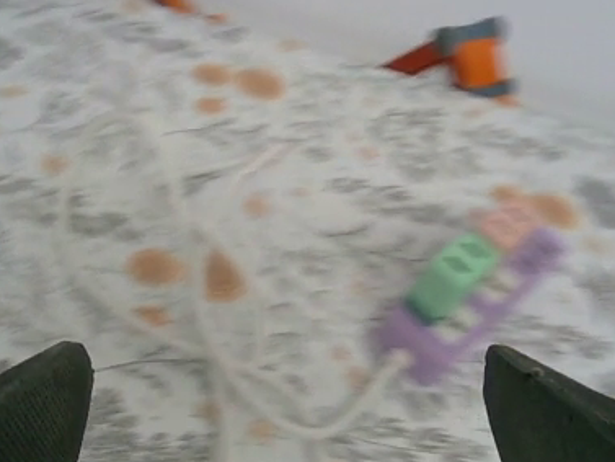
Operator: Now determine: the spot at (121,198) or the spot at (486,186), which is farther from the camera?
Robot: The spot at (486,186).
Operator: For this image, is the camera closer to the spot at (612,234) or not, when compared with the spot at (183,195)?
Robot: No.
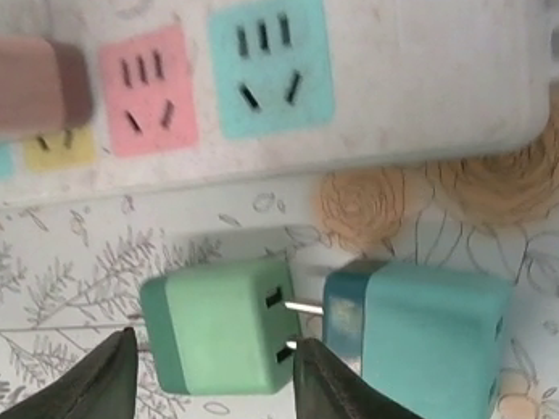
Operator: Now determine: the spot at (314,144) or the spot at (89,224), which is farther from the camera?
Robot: The spot at (89,224).
